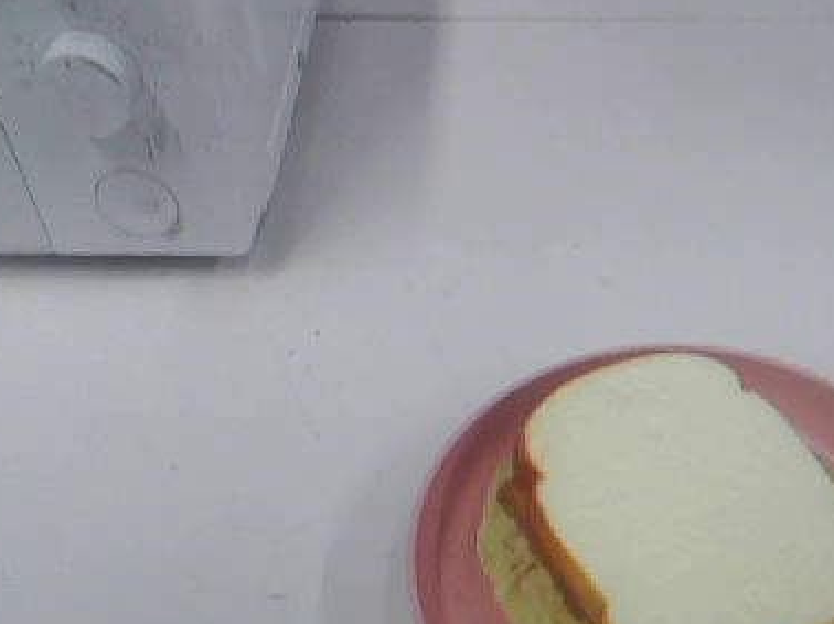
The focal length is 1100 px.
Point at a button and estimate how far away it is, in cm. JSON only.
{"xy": [137, 201], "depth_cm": 49.6}
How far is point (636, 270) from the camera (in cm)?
54.4
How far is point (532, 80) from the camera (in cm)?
65.4
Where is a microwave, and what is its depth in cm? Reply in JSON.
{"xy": [14, 113], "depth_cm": 46.2}
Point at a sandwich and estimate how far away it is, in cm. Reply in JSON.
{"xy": [687, 565], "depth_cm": 36.5}
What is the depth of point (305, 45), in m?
0.636
